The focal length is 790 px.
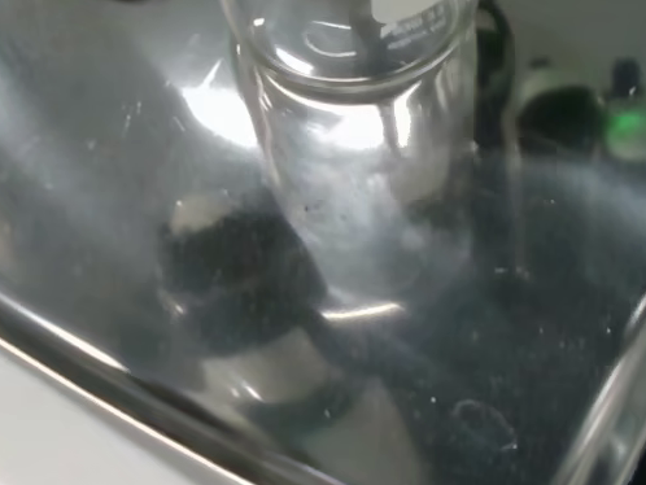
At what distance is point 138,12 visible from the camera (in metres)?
0.171

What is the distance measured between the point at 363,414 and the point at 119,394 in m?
0.037

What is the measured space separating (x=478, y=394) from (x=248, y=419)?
0.112ft

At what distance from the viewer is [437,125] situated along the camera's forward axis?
5.76 inches

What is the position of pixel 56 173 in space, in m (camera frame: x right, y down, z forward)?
(-0.050, -0.013, 0.148)

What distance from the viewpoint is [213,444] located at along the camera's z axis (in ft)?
0.371

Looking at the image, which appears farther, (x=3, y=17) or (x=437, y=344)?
(x=3, y=17)

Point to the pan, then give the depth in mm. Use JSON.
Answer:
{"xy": [540, 379], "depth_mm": 117}

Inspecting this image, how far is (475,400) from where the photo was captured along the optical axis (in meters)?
0.117

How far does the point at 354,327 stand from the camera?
125 mm

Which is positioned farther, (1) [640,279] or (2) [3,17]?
(2) [3,17]

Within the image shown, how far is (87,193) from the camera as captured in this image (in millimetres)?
145

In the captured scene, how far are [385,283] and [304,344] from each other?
17mm

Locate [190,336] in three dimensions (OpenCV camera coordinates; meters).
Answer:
(-0.021, 0.015, 0.127)

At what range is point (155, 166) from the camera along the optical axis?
0.483 feet

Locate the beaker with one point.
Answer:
[345, 81]

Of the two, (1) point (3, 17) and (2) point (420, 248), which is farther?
(1) point (3, 17)

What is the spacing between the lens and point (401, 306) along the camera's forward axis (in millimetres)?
126

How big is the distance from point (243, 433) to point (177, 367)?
16 millimetres
